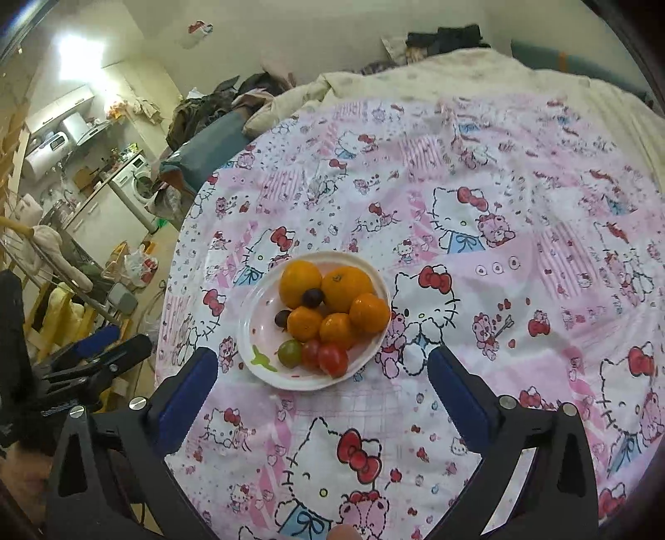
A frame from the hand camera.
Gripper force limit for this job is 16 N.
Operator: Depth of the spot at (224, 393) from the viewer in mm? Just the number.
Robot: 291
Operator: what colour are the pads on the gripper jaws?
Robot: The gripper pads are dark blue.
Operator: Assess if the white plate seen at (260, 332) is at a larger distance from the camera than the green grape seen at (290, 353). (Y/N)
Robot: Y
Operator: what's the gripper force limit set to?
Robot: The gripper force limit is 16 N.
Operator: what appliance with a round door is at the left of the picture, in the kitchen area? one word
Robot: Washer
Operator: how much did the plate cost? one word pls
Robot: Unknown
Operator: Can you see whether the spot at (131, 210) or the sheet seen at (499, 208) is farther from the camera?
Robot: spot at (131, 210)
